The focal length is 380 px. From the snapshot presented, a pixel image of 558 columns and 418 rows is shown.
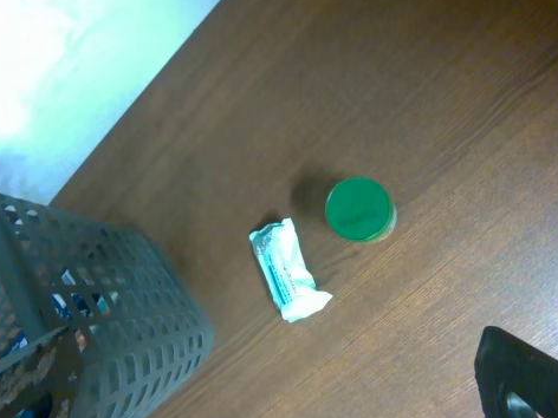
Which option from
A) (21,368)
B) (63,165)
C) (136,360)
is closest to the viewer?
(21,368)

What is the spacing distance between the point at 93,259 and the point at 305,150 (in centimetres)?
28.4

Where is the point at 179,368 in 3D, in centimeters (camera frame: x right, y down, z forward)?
(-11.2, 17.9, 42.9)

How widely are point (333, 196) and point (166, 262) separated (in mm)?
279

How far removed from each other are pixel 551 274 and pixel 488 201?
0.10m

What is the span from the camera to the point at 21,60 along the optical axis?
1.525ft

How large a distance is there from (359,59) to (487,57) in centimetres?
15.0

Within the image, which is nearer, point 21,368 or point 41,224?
point 21,368

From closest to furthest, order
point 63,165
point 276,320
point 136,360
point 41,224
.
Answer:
point 136,360 → point 41,224 → point 276,320 → point 63,165

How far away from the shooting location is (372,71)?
48.8 centimetres

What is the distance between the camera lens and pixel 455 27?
45.8cm

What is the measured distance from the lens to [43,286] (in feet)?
0.97

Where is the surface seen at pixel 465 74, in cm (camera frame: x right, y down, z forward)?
(22.0, -15.8, 44.8)

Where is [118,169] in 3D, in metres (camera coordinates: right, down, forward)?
(-0.259, -0.064, 0.619)

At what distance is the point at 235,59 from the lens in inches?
22.23

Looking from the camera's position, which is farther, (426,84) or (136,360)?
(426,84)

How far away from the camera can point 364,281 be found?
46.1cm

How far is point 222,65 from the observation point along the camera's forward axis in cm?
57.1

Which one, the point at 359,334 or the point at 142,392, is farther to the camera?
the point at 359,334

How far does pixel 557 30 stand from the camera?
1.372 ft

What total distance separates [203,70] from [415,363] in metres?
0.49

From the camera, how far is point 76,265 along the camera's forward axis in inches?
14.40

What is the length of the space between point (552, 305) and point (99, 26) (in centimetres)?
62.5
